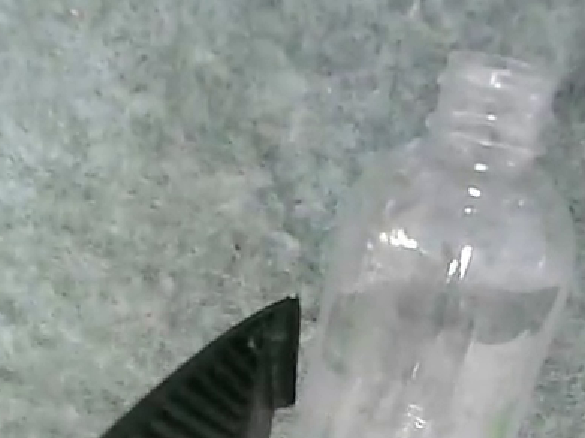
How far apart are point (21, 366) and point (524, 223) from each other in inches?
4.68

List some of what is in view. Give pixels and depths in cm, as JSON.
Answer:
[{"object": "uncapped bottle", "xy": [436, 304], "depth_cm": 13.5}]

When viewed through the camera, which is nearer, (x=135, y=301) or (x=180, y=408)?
(x=180, y=408)

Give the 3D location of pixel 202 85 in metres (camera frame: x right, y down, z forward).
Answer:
(-0.017, -0.026, 0.135)

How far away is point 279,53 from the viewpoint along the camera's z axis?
0.430ft

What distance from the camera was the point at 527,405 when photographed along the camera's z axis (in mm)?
157

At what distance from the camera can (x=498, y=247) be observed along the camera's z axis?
0.13m

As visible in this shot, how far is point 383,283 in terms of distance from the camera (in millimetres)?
136

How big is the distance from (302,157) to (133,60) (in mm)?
37

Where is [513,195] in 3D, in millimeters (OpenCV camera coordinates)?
(44, -5, 129)

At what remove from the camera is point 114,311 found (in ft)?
0.52

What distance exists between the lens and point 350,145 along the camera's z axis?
137 millimetres

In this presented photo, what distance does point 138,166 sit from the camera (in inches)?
5.66

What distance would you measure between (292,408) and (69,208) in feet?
0.21

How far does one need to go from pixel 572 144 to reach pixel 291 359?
7.0 cm

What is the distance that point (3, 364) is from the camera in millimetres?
166
